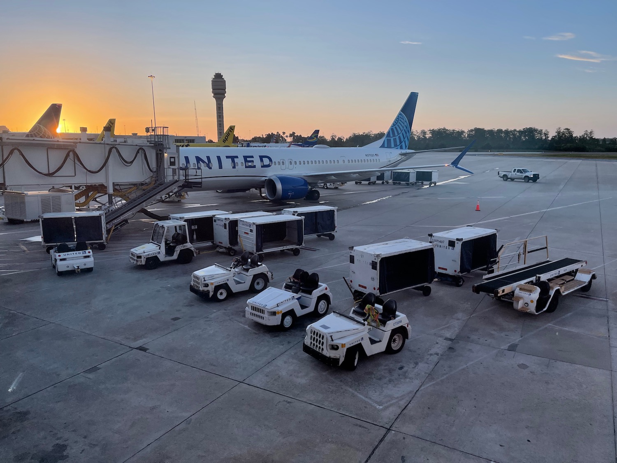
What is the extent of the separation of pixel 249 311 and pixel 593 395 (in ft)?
29.9

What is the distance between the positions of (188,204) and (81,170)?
1368 centimetres

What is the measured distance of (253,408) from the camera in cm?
932

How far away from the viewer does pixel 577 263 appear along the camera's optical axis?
1653 centimetres

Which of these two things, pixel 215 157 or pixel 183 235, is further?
pixel 215 157

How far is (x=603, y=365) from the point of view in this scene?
11016mm

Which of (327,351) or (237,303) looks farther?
(237,303)

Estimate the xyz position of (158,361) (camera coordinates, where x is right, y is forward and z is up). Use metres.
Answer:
(-3.94, 11.48, -3.42)

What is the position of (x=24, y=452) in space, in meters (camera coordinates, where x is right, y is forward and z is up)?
(-5.23, 8.02, -4.07)

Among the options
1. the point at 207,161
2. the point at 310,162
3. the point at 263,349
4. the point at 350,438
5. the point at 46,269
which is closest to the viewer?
the point at 350,438

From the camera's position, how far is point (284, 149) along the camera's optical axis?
134 feet

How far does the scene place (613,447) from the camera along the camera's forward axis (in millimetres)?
8039

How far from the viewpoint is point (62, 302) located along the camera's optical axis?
16000 mm

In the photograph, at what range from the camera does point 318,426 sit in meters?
8.70

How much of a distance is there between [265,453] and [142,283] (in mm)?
12106

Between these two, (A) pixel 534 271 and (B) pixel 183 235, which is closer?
(A) pixel 534 271

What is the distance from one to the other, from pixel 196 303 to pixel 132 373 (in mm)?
5140

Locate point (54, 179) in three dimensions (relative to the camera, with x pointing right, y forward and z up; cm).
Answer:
(-1482, 2547, 303)

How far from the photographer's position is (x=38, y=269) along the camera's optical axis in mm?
20266

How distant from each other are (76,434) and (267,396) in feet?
12.6

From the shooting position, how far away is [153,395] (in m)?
9.87

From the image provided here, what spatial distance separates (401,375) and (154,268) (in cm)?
1376

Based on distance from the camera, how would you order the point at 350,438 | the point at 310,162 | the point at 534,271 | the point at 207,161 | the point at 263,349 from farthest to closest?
the point at 310,162 > the point at 207,161 > the point at 534,271 > the point at 263,349 > the point at 350,438
